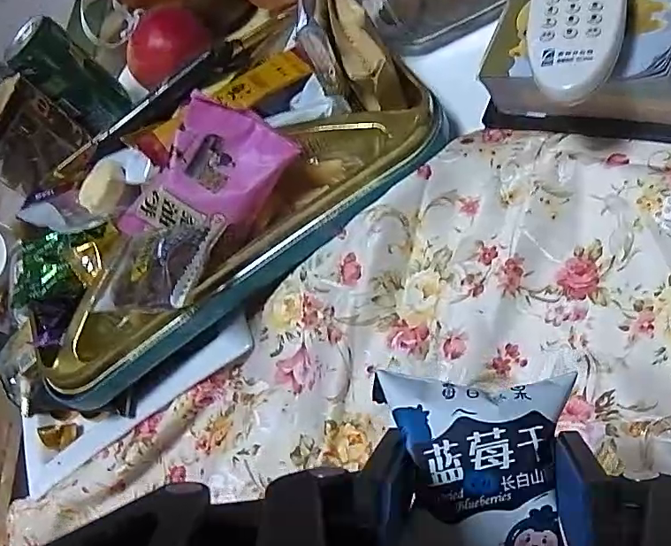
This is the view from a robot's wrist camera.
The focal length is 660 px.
**Using depth, how far is the point at column 449, row 219 from the point at column 71, row 308 in inches? Leave out the unit.**
9.6

**Depth-wise, which is further back, the point at column 524, row 288 or the point at column 90, row 242?**
point at column 90, row 242

**In this photo, does the point at column 449, row 219 lie less than 20 in from the point the shot was taken from? Answer yes or no.**
Yes.

**Estimate the true distance between the point at column 524, row 288 and the point at column 30, row 275. (Unit: inches) Leave out the unit.**
12.9

**Distance from the point at column 624, row 18 to the point at column 90, row 242 in inches? Leave out the unit.**
13.5

**In this picture, how far from the camera is the point at column 71, row 308 in inches? Leave out the unit.**
15.9

